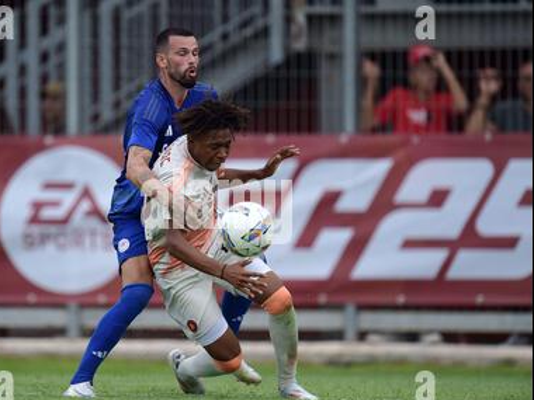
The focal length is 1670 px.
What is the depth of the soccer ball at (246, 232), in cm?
953.9
